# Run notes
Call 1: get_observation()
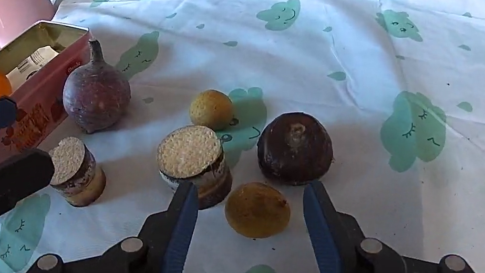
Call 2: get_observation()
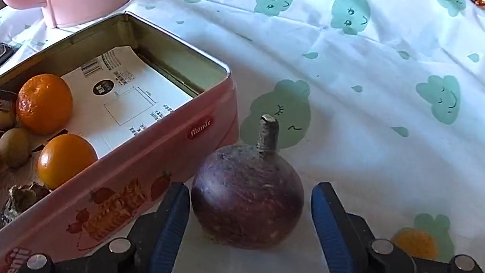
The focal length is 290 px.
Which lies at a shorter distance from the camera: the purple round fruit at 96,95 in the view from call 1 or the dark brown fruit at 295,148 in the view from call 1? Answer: The dark brown fruit, it seems.
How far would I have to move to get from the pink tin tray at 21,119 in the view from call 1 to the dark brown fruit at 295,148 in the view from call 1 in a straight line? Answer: I get 20.0 centimeters.
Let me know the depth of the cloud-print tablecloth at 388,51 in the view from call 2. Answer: It's about 26.1 centimeters away.
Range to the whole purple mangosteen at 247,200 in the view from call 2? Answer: Roughly 10.9 centimeters from the viewpoint.
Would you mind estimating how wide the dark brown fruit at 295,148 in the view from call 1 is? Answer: 3.8 centimeters
